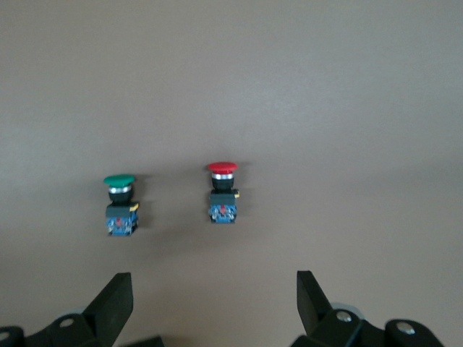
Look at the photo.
If I exchange the positions of the green-capped button at x=118, y=181 and the red button at x=222, y=168, which way does the green-capped button at x=118, y=181 travel in this photo, right or left? Answer: Right.
If the green-capped button at x=118, y=181 stays put and the red button at x=222, y=168 is nudged so they touch, which way is the red button at x=222, y=168 nudged, left or right, as the camera sees it? Answer: Left.
